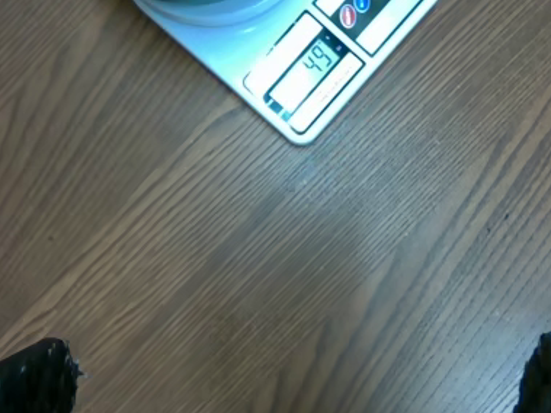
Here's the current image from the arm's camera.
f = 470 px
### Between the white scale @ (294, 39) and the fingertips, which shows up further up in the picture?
the white scale @ (294, 39)

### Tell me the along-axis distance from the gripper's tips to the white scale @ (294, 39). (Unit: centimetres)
26.6cm

